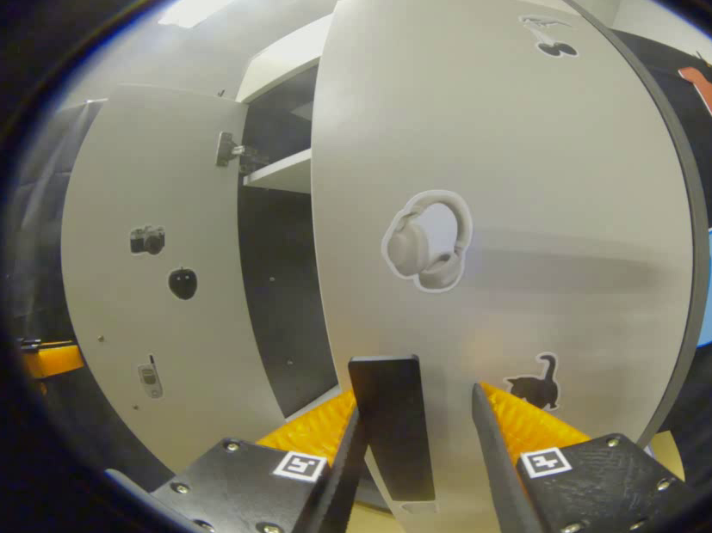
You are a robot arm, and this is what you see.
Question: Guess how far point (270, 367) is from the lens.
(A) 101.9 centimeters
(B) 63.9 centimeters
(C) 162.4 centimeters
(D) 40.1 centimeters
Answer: (D) 40.1 centimeters

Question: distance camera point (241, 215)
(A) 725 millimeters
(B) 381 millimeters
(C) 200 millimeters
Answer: (B) 381 millimeters

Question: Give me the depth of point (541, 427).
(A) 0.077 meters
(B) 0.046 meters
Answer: (A) 0.077 meters

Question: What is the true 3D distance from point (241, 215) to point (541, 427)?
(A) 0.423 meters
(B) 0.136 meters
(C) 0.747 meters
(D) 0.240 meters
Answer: (A) 0.423 meters

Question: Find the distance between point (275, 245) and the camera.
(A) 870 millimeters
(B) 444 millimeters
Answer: (B) 444 millimeters

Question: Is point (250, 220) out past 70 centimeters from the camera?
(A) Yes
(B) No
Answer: (B) No

